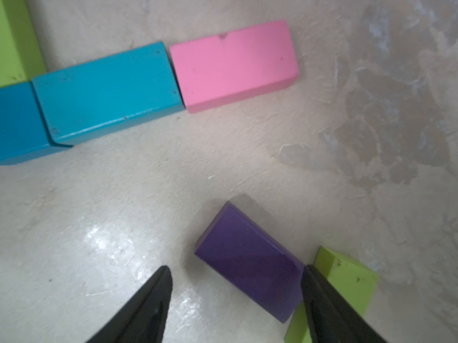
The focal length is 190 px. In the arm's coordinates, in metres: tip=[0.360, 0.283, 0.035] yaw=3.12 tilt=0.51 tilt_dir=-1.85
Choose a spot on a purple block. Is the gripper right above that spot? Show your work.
Purple block: at (250, 264)
Going straight down, the gripper lands at: (236, 275)
Offset right in the image ≈ 0.007 m
Offset up in the image ≈ 0.005 m
Image right, in the arm's axes = (cos(yaw), sin(yaw)) = (cos(3.12), sin(3.12)) = (-1.000, 0.022)
Image up, in the arm's axes = (-sin(yaw), cos(yaw)) = (-0.022, -1.000)
Move = offset right · image right + offset up · image up = 0.007 · (-1.000, 0.022) + 0.005 · (-0.022, -1.000) = (-0.007, -0.005) m
Target = tip + move = (0.360, 0.283) + (-0.007, -0.005) = (0.353, 0.278) m
Length of the move = √((-0.007)² + (-0.005)²) = 0.009 m
Lined up (within 0.02 m)? 0.009 < 0.02, so yes
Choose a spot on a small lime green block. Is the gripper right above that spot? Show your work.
Small lime green block: at (345, 275)
Going straight down, the gripper lands at: (236, 275)
Offset right in the image ≈ 0.060 m
Offset up in the image ≈ -0.003 m
Image right, in the arm's axes = (cos(yaw), sin(yaw)) = (cos(3.12), sin(3.12)) = (-1.000, 0.022)
Image up, in the arm's axes = (-sin(yaw), cos(yaw)) = (-0.022, -1.000)
Move = offset right · image right + offset up · image up = 0.060 · (-1.000, 0.022) + (-0.003) · (-0.022, -1.000) = (-0.060, 0.004) m
Target = tip + move = (0.360, 0.283) + (-0.060, 0.004) = (0.300, 0.287) m
Length of the move = √((-0.060)² + 0.004²) = 0.060 m
Lined up (within 0.02 m)? 0.060 ≥ 0.02, so no
